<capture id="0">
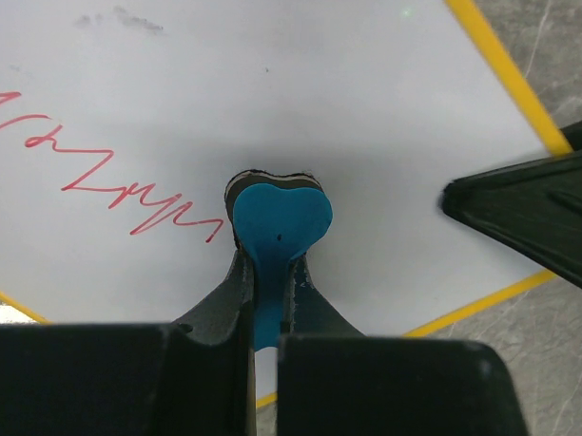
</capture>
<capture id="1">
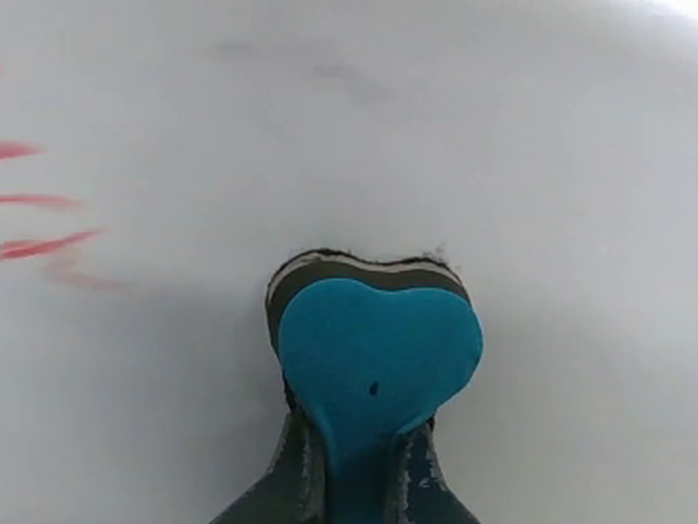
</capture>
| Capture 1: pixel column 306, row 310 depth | 125 mm |
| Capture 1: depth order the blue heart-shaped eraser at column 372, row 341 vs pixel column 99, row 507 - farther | pixel column 99, row 507 |
